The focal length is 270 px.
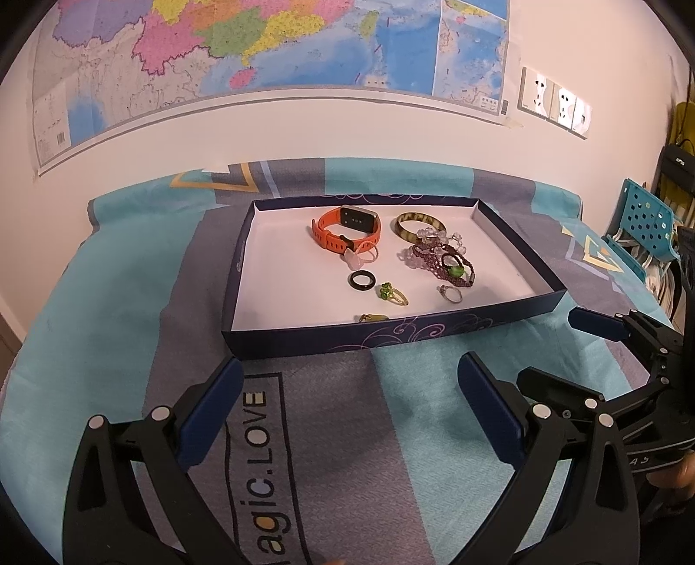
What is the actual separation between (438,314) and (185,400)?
0.152m

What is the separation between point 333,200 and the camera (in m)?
0.298

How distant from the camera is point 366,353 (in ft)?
0.590

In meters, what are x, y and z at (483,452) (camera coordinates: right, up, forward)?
(0.083, -0.107, 0.125)

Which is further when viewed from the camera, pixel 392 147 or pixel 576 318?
pixel 392 147

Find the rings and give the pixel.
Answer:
[392, 294]

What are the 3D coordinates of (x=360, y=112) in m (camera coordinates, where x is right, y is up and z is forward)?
(0.016, 0.242, 0.330)

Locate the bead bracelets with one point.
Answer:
[438,258]

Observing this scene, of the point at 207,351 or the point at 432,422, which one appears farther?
the point at 207,351

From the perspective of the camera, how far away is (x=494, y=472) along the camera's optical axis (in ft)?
0.374

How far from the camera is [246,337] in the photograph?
0.151 metres

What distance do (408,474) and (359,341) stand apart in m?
0.092

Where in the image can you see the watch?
(348, 228)

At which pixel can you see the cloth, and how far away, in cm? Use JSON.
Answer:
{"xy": [382, 435], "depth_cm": 13.7}

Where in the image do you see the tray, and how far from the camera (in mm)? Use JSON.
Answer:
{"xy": [435, 334], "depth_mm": 187}

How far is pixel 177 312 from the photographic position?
0.191m

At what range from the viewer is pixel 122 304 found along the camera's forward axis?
0.615 feet

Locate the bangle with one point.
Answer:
(418,223)

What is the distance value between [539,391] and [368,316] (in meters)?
0.126

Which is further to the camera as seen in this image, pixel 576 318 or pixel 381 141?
pixel 381 141

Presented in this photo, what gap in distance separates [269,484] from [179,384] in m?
0.090

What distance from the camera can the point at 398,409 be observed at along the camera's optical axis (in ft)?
0.492

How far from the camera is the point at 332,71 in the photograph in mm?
282
